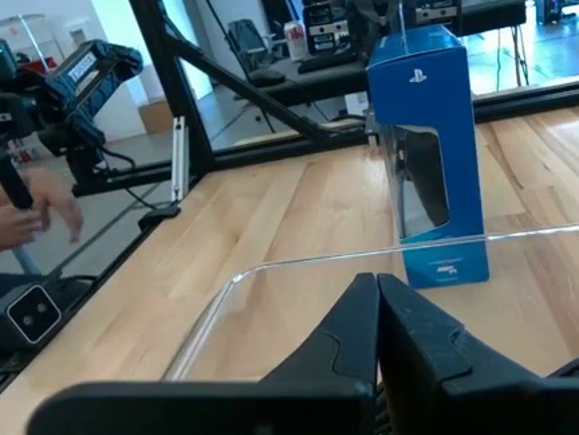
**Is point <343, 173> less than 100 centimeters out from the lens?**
Yes

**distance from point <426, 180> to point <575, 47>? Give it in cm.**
About 514.3 centimeters

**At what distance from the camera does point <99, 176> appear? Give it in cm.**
About 86.8 centimeters

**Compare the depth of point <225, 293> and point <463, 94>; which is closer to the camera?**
Point <463, 94>

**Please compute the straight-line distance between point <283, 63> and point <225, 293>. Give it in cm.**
About 111.1 centimeters

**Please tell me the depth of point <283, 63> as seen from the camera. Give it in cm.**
About 139.0 centimeters

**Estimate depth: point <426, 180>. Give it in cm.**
About 31.7 centimeters

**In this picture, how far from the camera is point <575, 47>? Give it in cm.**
About 419.6 centimeters

